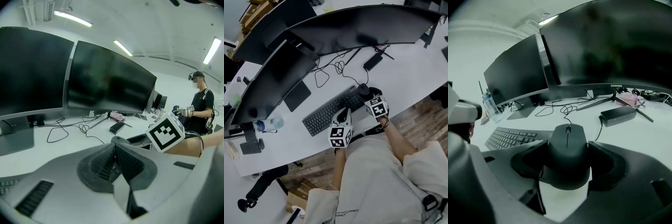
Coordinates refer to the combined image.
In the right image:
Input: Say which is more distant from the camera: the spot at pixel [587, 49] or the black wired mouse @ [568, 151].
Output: The spot at pixel [587, 49].
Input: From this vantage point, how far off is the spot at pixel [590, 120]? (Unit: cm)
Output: 22.6 centimeters.
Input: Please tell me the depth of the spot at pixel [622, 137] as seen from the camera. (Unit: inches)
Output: 5.1 inches.
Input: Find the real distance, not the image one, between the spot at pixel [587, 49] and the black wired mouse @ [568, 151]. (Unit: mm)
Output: 311 millimeters.
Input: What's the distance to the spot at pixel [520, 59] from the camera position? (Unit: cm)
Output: 27.7 centimeters.
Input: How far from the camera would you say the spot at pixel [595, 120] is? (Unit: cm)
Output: 22.0 centimeters.
